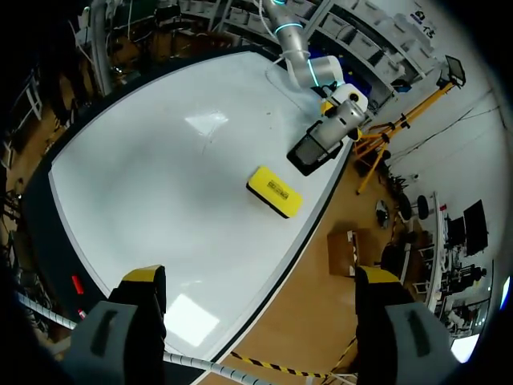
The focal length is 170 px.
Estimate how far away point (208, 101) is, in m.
0.37
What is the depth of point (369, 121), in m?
1.57
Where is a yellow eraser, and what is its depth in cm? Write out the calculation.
Location: (264, 184)
Opposite edges: (253, 174), (297, 211)
Apparent size = sqrt((297 - 253)^2 + (211 - 174)^2) = 57 px
True size: about 11.1 cm
Depth = focal length * true size / apparent size = 170 * 11.1 / 57 = 33.1 cm
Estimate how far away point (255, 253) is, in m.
0.29
